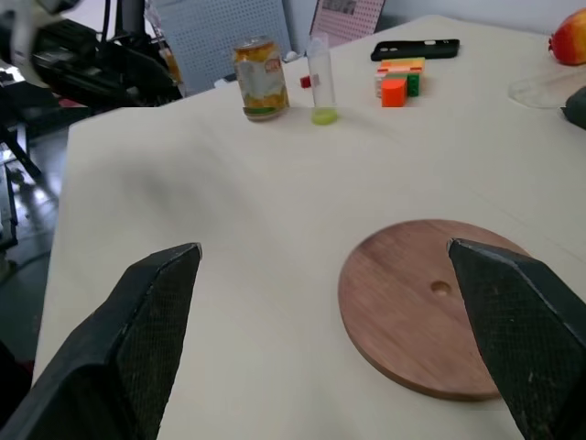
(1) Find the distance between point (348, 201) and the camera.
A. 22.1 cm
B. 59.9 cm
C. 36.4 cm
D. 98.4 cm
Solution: C
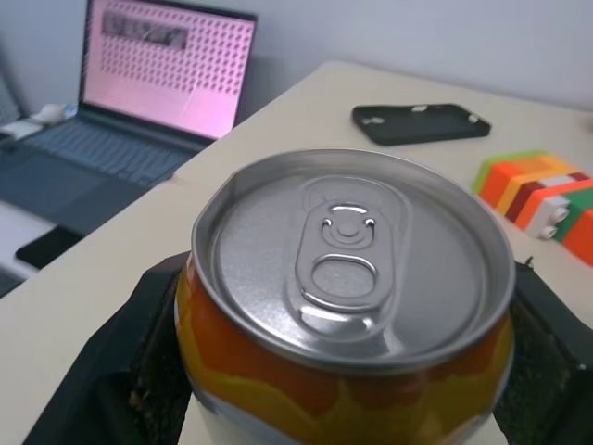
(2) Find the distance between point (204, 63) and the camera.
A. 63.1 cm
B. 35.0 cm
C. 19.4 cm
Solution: A
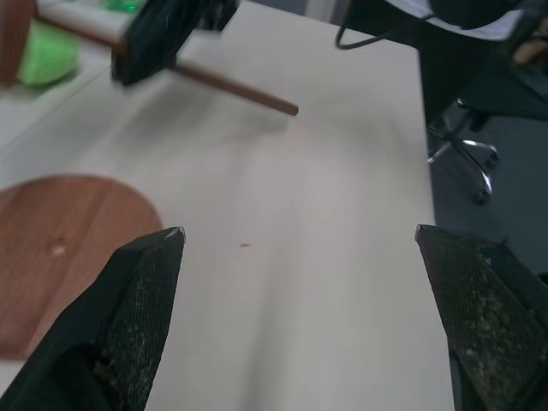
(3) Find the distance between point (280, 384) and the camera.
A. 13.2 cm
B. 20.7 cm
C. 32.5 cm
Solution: B
